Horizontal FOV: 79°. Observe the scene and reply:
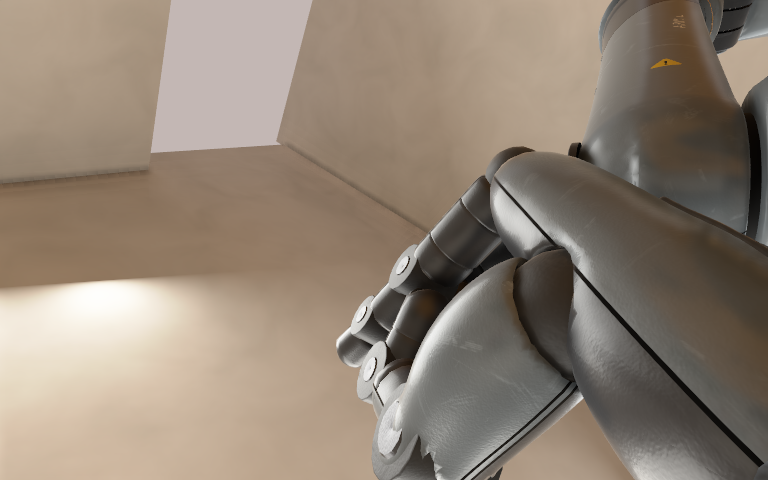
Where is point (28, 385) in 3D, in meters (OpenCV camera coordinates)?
(-1.028, 0.421, 1.353)

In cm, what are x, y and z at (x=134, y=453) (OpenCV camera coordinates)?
(-68.9, 59.0, 129.2)

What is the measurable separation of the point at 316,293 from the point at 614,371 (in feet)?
7.225

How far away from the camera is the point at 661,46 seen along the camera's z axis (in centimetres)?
22.7

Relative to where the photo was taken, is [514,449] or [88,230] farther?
[88,230]

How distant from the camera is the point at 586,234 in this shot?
83 mm

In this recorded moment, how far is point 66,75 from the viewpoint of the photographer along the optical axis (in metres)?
2.090

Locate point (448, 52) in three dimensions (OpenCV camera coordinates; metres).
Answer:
(0.408, -1.186, 2.959)

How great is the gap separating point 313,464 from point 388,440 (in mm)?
1513

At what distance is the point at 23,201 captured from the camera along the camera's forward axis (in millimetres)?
2054

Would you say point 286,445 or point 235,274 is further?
point 235,274

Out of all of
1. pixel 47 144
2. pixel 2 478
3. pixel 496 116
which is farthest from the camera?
pixel 496 116

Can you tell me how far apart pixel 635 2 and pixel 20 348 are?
1786 millimetres

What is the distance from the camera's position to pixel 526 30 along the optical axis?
2.690 m

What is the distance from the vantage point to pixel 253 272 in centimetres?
219.4

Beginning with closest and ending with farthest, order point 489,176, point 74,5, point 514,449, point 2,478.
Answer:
point 514,449
point 489,176
point 2,478
point 74,5

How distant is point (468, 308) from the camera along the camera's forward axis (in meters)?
0.091

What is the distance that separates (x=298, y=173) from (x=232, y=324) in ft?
5.784

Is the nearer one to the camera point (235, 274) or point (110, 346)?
point (110, 346)

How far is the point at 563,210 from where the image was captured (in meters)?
0.092

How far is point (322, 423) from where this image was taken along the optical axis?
1597 millimetres

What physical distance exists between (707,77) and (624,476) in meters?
2.153

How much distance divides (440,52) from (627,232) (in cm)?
316.3
